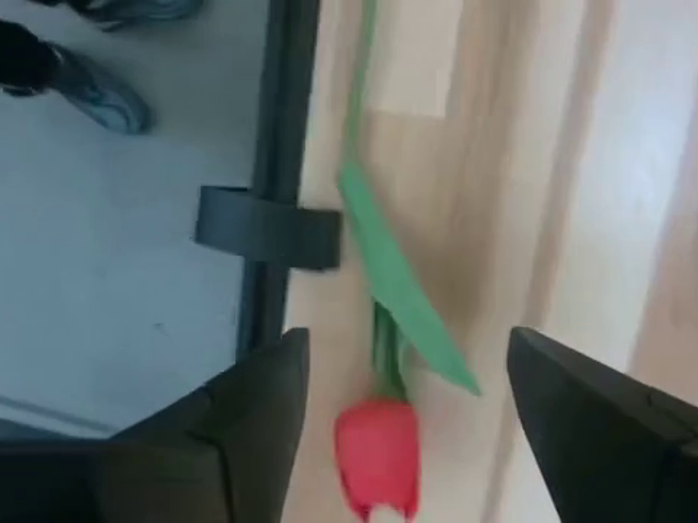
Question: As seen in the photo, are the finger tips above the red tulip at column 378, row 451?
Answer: yes

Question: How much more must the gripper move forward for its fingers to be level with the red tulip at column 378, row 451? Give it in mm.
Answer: 46

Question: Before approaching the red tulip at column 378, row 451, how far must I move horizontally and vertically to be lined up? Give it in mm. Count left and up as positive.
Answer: 5, -73

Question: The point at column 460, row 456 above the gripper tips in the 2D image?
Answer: no

